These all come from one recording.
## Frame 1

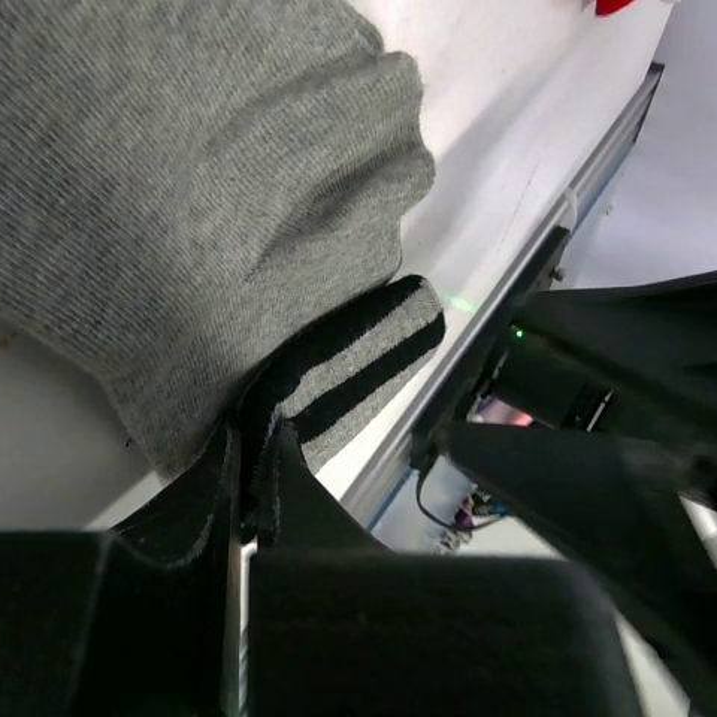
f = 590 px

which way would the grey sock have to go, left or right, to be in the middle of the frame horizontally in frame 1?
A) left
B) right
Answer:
B
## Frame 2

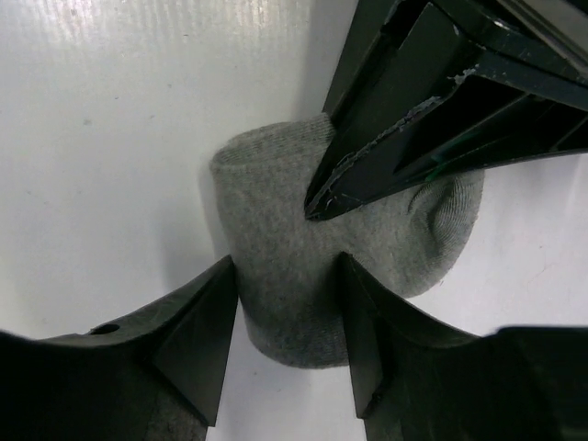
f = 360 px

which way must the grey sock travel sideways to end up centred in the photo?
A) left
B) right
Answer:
A
